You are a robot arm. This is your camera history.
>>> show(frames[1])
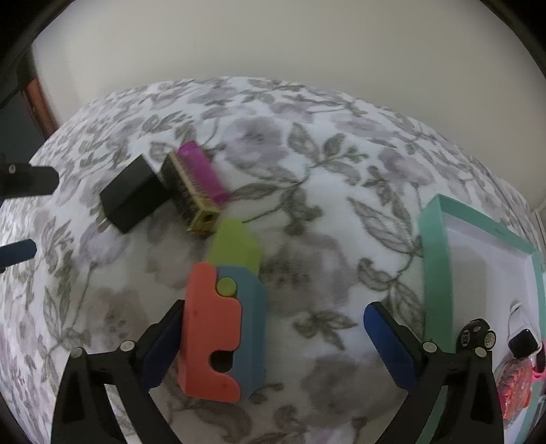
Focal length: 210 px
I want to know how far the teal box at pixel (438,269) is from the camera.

Around 10.5 cm.

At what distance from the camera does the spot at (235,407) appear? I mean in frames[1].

Around 8.5 cm.

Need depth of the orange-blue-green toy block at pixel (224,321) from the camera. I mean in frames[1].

Around 8.7 cm.

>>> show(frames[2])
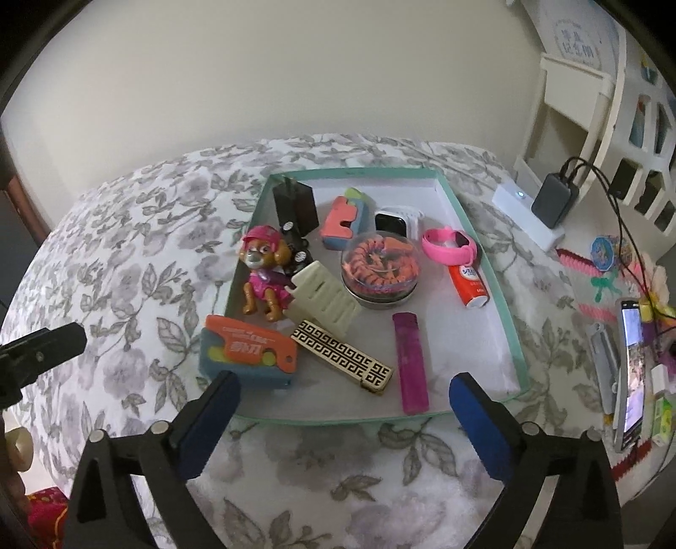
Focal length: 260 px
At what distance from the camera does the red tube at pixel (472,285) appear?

Around 21.1 cm.

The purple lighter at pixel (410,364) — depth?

Around 18.5 cm.

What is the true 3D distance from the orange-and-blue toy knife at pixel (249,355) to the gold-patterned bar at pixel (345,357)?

Around 6.7 cm.

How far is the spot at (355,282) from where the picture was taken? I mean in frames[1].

Around 12.2 cm.

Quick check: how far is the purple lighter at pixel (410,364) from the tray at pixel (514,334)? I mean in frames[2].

Around 9.0 cm.

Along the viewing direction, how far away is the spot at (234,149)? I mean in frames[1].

Around 17.6 cm.

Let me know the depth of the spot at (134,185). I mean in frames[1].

Around 12.1 cm.

